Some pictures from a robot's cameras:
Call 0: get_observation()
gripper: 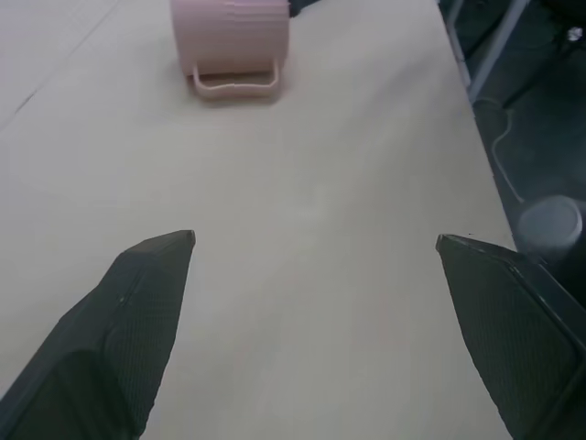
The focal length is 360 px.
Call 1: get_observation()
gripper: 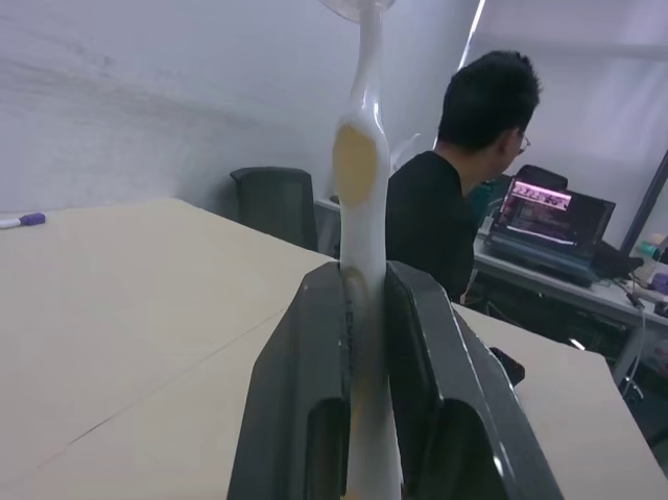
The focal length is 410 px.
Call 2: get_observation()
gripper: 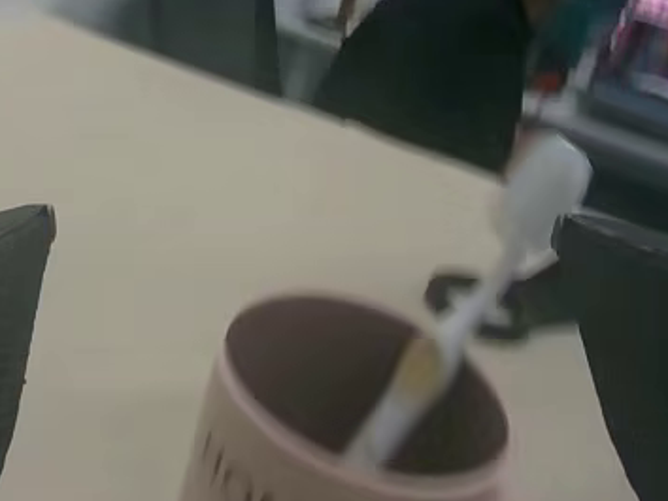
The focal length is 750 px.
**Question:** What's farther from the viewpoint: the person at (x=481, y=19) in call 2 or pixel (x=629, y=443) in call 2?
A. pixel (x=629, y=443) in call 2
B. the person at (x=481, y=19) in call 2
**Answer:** B. the person at (x=481, y=19) in call 2

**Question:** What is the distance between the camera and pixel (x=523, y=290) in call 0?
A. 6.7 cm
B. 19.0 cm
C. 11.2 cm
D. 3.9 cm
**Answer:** A. 6.7 cm

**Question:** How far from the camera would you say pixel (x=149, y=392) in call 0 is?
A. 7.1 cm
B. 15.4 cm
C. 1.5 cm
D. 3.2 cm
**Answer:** A. 7.1 cm

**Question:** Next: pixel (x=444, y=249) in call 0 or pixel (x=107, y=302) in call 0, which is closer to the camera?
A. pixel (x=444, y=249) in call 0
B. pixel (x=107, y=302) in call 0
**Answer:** B. pixel (x=107, y=302) in call 0

